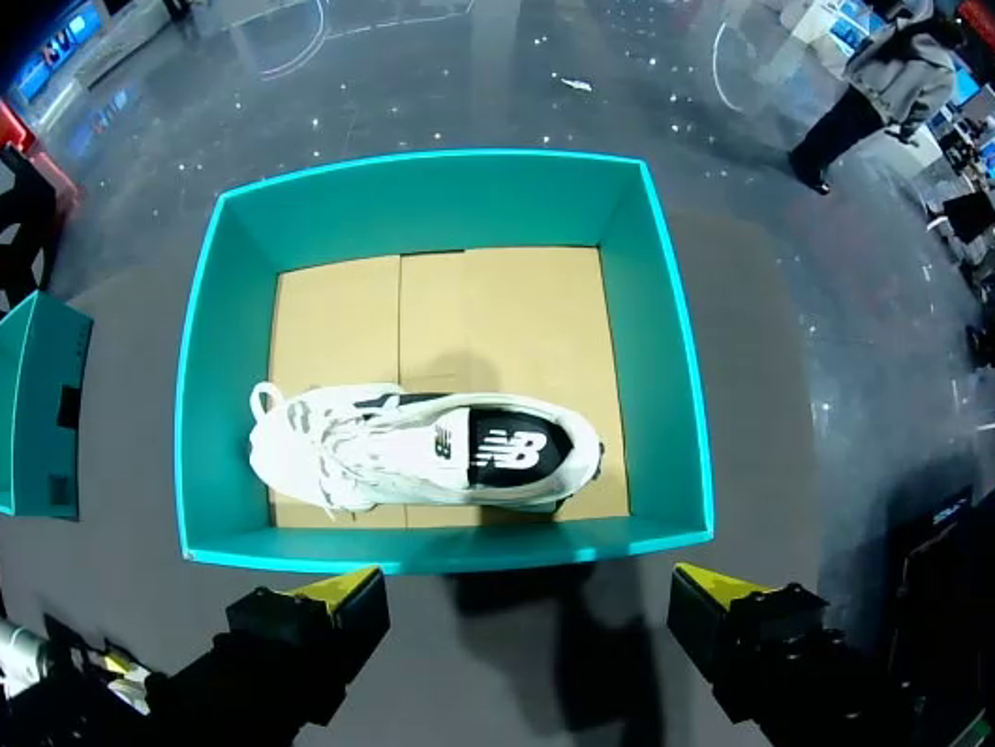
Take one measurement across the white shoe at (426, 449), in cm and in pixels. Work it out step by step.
True size ≈ 7.6 cm
Opposite edges: (426, 395), (426, 505)
Size in pixels = 505 − 395 = 110 px
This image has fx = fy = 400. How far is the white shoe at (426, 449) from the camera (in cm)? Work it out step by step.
Distance = focal length × true size ÷ size in pixels = 400 × 7.6 ÷ 110 = 27.6 cm
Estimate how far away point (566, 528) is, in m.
0.312
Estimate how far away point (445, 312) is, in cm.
37.0
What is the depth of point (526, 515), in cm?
35.6
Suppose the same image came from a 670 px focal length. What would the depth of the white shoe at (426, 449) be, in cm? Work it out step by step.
Distance = focal length × true size ÷ size in pixels = 670 × 7.6 ÷ 110 = 46.3 cm
